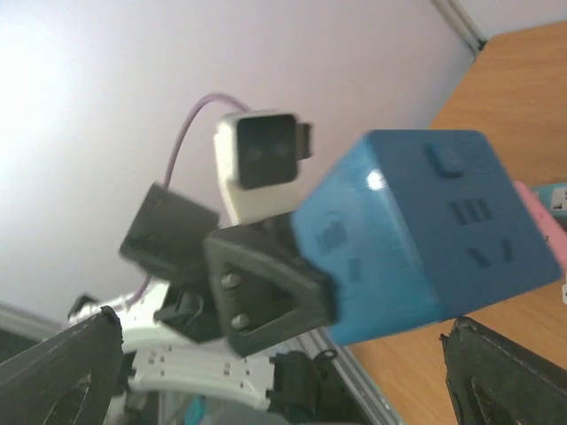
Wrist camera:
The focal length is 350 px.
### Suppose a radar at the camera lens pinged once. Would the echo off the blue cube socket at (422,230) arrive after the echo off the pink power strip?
no

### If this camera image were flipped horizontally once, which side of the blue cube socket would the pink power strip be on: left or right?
left

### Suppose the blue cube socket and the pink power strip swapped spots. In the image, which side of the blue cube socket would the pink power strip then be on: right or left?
left

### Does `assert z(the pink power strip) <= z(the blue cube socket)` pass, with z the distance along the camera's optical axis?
no

